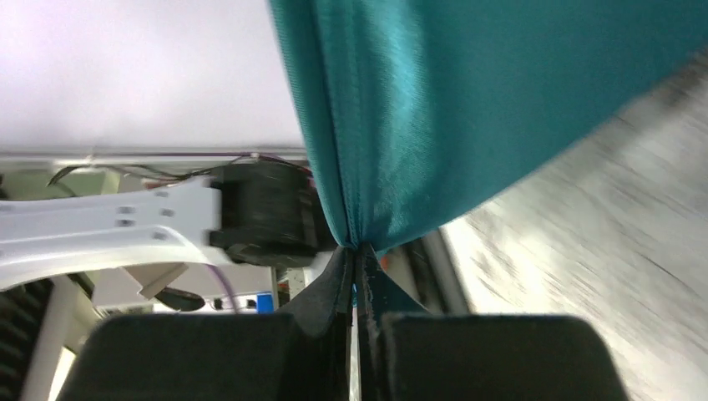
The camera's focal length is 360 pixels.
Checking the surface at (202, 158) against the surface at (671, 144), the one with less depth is the surface at (671, 144).
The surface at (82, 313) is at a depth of 380 cm.
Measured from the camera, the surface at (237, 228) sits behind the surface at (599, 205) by 13 cm.
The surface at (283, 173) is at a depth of 30 cm.
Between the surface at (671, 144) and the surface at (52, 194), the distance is 75 cm.
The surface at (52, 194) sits 58 cm from the camera.
